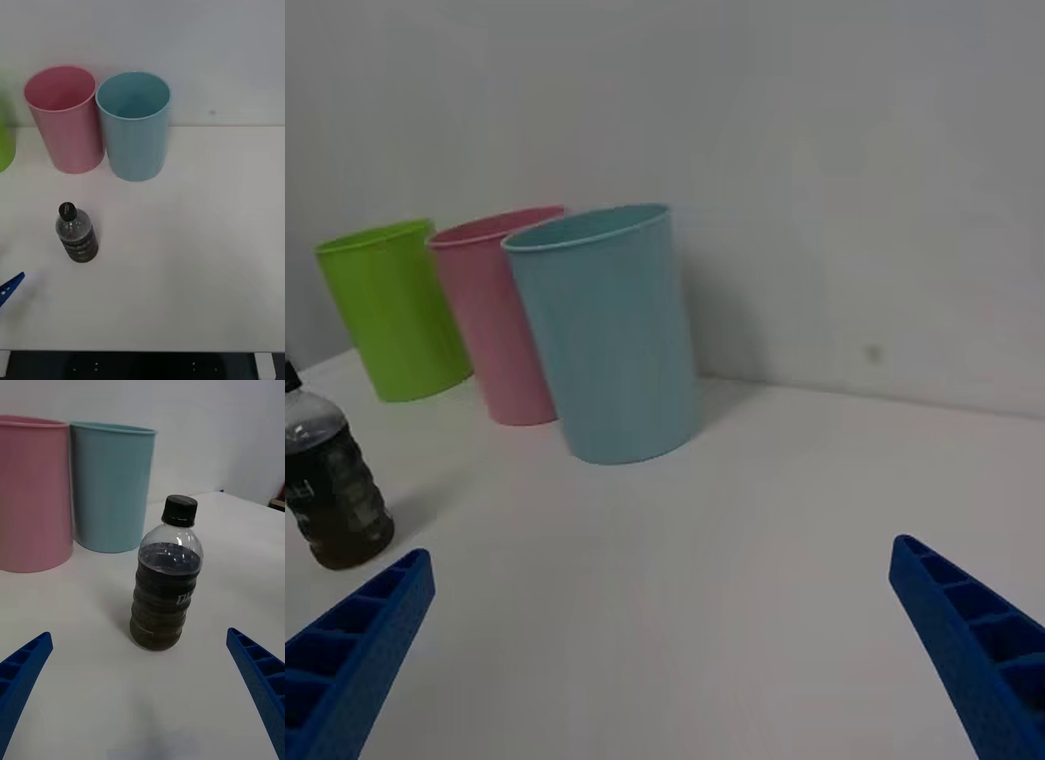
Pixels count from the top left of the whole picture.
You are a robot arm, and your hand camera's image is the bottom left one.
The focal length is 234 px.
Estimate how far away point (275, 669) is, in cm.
11.4
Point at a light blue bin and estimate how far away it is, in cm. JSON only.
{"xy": [113, 486], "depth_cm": 40.1}
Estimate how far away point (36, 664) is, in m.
0.125
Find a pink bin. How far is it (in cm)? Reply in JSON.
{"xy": [32, 493], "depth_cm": 33.2}
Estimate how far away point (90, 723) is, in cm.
21.6
